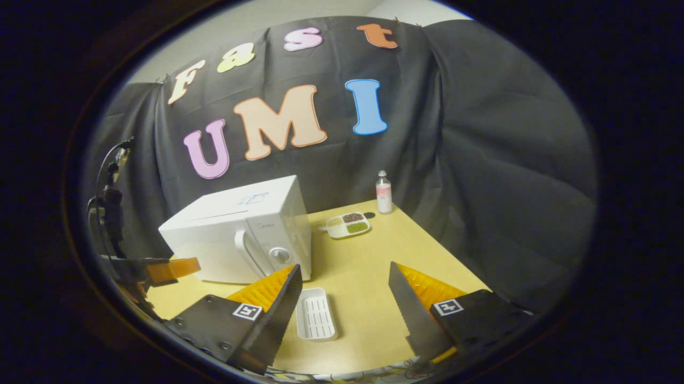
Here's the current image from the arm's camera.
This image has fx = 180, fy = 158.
**Question:** When you look at this picture and think about how far things are from the camera, which would you say is nearer, the empty white tray @ [316, 314] or the small bottle @ [383, 193]?
**Answer:** the empty white tray

**Question:** From the camera, how far is the bench @ [374, 256]? A rough figure will do.
**Answer:** 45 centimetres

**Question:** distance from camera to the spot at [411, 250]? A rough figure will do.
**Answer:** 44 centimetres

